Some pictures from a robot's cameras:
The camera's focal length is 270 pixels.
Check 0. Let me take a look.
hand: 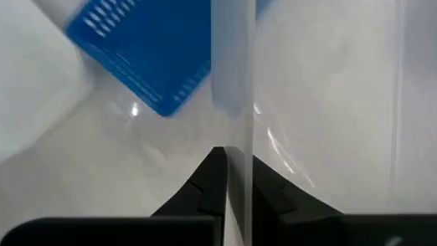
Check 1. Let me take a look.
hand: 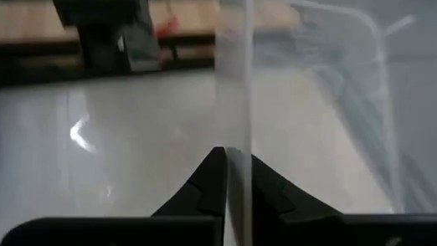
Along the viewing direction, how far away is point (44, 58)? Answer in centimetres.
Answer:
36.3
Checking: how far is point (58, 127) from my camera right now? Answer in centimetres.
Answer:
33.3
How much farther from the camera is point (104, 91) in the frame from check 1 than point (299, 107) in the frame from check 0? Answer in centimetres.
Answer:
7.4
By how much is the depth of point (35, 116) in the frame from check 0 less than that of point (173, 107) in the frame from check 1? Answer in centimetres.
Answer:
12.5
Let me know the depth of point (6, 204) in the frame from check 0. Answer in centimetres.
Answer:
26.4
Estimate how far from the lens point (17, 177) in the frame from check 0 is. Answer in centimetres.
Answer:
26.4
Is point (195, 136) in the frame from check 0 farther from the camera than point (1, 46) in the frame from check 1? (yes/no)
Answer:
no
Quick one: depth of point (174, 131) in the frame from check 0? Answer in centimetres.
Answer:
28.4
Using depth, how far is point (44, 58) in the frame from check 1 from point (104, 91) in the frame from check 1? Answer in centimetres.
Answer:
9.3
